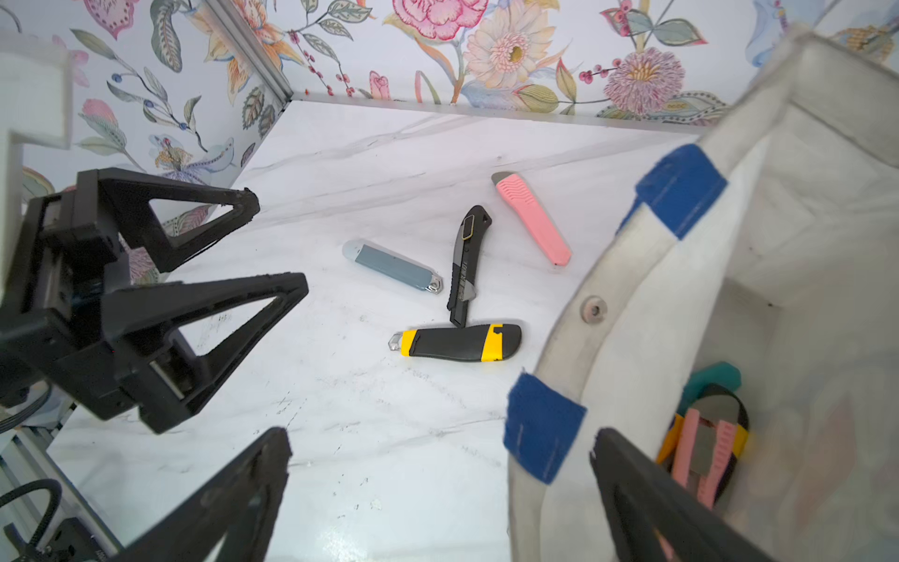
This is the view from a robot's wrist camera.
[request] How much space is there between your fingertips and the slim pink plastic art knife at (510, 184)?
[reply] 38.9 cm
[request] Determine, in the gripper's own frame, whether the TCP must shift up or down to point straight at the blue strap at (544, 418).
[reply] Down
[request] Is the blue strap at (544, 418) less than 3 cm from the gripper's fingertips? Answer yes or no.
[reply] No
